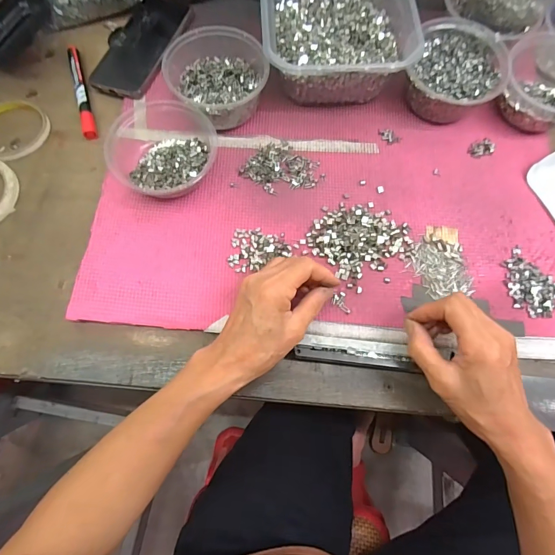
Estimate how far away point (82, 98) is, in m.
0.459
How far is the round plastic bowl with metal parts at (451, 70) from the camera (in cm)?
44.0
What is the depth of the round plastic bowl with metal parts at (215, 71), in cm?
43.0
